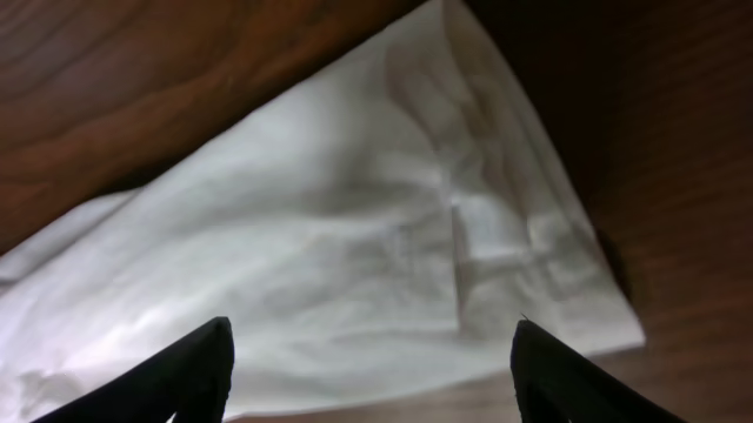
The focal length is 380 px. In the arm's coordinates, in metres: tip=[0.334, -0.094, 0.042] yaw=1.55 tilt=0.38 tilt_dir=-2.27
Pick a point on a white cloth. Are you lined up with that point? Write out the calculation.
White cloth: at (367, 225)
Going straight down, the gripper lands at: (416, 273)
Error right in the picture ≈ -0.019 m
Error up in the picture ≈ 0.018 m
Picture right, in the arm's axes = (cos(yaw), sin(yaw)) = (cos(1.55), sin(1.55)) = (0.021, 1.000)
Picture up, in the arm's axes = (-sin(yaw), cos(yaw)) = (-1.000, 0.021)
Move = error right × picture right + error up × picture up = -0.019 × (0.021, 1.000) + 0.018 × (-1.000, 0.021) = (-0.018, -0.019) m
Target = tip + move = (0.334, -0.094) + (-0.018, -0.019) = (0.316, -0.113) m
Length of the move = √((-0.018)² + (-0.019)²) = 0.026 m
Lined up (within 0.02 m)? 0.026 ≥ 0.02, so no
